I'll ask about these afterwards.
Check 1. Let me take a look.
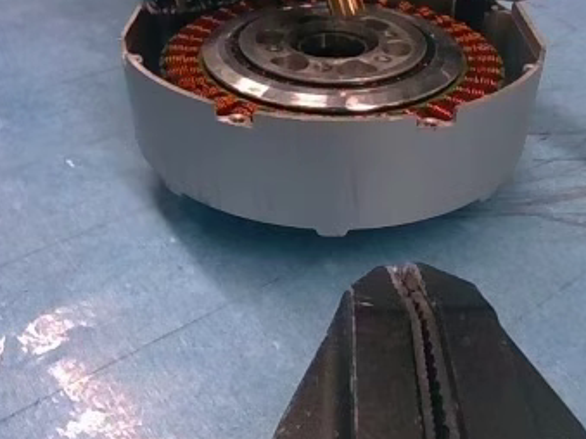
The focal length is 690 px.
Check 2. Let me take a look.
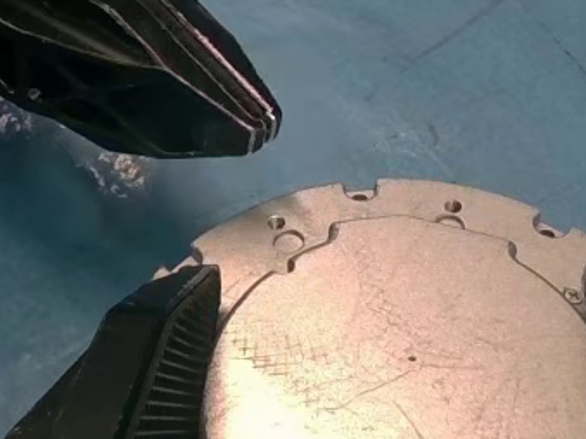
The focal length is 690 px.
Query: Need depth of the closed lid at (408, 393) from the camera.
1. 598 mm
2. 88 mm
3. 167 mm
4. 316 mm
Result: 2
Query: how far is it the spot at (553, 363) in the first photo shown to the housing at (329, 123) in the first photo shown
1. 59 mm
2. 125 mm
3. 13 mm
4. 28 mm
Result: 1
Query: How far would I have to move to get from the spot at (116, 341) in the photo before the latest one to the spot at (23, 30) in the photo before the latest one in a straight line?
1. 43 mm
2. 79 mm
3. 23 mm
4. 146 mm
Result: 4
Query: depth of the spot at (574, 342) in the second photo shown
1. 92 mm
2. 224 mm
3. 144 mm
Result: 1
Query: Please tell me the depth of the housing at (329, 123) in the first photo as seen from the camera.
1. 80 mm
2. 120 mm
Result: 2
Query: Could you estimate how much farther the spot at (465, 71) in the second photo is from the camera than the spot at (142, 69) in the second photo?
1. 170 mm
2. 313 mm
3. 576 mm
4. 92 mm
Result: 4
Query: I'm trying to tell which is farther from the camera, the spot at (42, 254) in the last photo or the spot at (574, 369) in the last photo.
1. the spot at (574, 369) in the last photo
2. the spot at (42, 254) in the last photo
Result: 2
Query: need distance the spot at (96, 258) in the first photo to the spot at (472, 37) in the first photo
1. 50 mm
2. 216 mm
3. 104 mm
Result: 3
